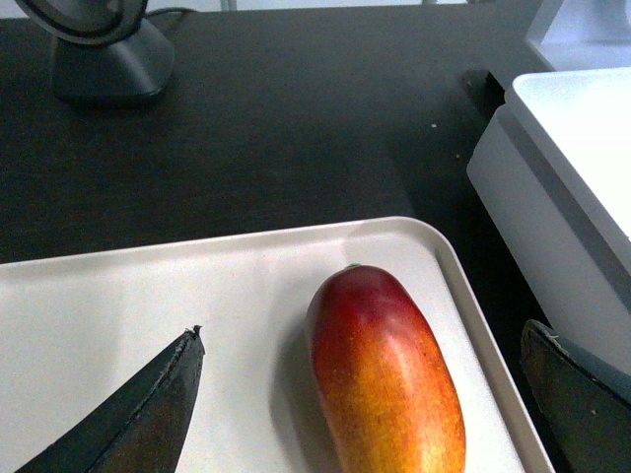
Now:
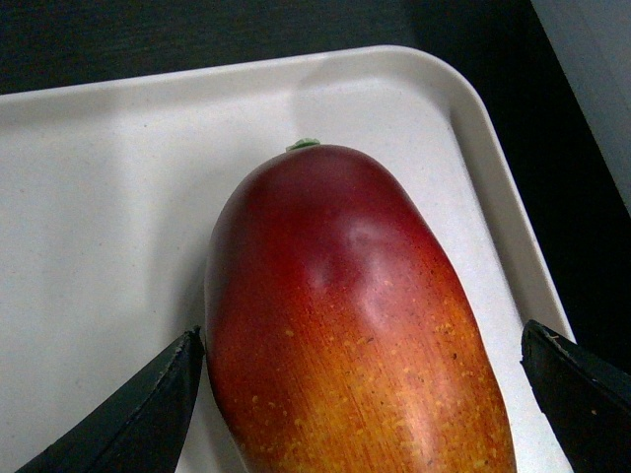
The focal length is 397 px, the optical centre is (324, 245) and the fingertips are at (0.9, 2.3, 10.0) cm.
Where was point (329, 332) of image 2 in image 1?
[368, 337]
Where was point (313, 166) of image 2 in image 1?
[359, 273]
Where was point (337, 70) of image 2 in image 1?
[369, 229]
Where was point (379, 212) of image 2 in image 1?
[390, 293]
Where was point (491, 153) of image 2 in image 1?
[458, 274]
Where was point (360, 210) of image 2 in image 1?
[382, 292]
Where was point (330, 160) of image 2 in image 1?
[367, 271]
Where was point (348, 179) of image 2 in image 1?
[376, 279]
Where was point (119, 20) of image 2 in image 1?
[251, 200]
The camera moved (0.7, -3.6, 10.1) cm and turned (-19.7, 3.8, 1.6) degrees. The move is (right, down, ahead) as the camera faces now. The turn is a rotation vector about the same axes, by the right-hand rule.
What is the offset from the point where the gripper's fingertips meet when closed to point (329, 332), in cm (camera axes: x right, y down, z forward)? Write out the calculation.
Same point in image 1: (368, 337)
Lens distortion: small
Corrected for the turn = (368, 337) rotated by (19.7, -3.8, -1.6) degrees = (341, 198)
Shift in y = 198 - 332 = -134 px
Pixels from centre = 198 - 245 = -47 px
Depth = (focal length * move down - pixels from centre * move ahead) / shift = (397 * (-3.6) - (-47) * 10.1) / (-134) = (-1429.2 - (-474.7)) / (-134) = -954.5 / (-134) = 7.1 cm
Right of the camera = (x - centre x) * depth / focal length = (329 - 324) * 7.1 / 397 = 0.1 cm
Down from the camera = (y - centre y) * depth / focal length = (332 - 245) * 7.1 / 397 = 1.6 cm
Offset = (right, down, depth) - fingertips = (0.1, 1.6, 7.1) - (0.9, 2.3, 10.0) = (-0.8, -0.7, -2.9) cm
Between the fingers? no
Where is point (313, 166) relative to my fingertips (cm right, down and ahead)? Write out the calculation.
Same point in image 1: (359, 273)
Lens distortion: small
Corrected for the turn = (359, 273) rotated by (19.7, -3.8, -1.6) degrees = (332, 133)
Shift in y = 133 - 166 = -33 px
Pixels from centre = 133 - 245 = -112 px
Depth = (focal length * move down - pixels from centre * move ahead) / shift = (397 * (-3.6) - (-112) * 10.1) / (-33) = (-1429.2 - (-1131.2)) / (-33) = -298 / (-33) = 9.0 cm
Right of the camera = (x - centre x) * depth / focal length = (313 - 324) * 9.0 / 397 = -0.2 cm
Down from the camera = (y - centre y) * depth / focal length = (166 - 245) * 9.0 / 397 = -1.8 cm
Offset = (right, down, depth) - fingertips = (-0.2, -1.8, 9.0) - (0.9, 2.3, 10.0) = (-1.1, -4.1, -1.0) cm
Between the fingers? no
